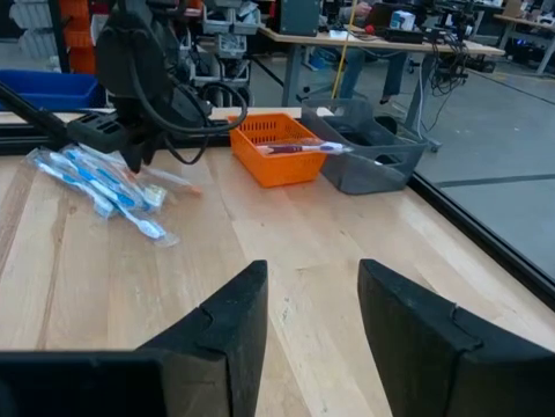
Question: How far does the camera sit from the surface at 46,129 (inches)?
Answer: It's about 20.8 in away.

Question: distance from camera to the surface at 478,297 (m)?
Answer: That's 0.401 m.

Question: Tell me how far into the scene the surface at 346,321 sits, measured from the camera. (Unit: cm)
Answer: Approximately 35.2 cm.

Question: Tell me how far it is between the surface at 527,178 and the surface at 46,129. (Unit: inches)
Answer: approx 122.2 in

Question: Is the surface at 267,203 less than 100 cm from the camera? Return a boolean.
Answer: True

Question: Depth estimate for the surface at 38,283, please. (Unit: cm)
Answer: That's 34.5 cm.

